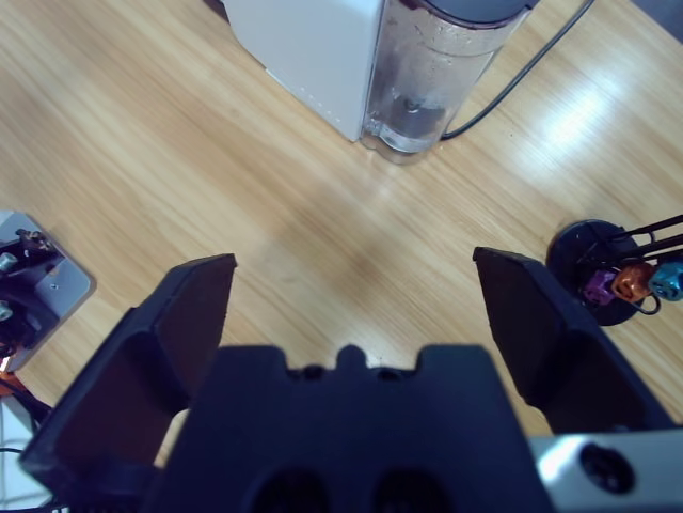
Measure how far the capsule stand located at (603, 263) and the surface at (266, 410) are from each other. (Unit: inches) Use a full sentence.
Between the capsule stand located at (603, 263) and the surface at (266, 410), the distance is 14 inches.
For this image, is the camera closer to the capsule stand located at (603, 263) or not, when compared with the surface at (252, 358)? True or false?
False
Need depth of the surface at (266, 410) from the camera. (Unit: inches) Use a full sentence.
Measured from the camera, the surface at (266, 410) is 2 inches away.
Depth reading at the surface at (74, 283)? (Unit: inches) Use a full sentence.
From the viewpoint of this photo, the surface at (74, 283) is 11 inches away.
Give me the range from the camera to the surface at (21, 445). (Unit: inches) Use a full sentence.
The surface at (21, 445) lies at roughly 10 inches from the camera.
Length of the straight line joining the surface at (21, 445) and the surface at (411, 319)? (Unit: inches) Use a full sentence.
The estimated distance from the surface at (411, 319) to the surface at (21, 445) is 14 inches.
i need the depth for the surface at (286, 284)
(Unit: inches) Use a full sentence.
The surface at (286, 284) sits 12 inches from the camera.
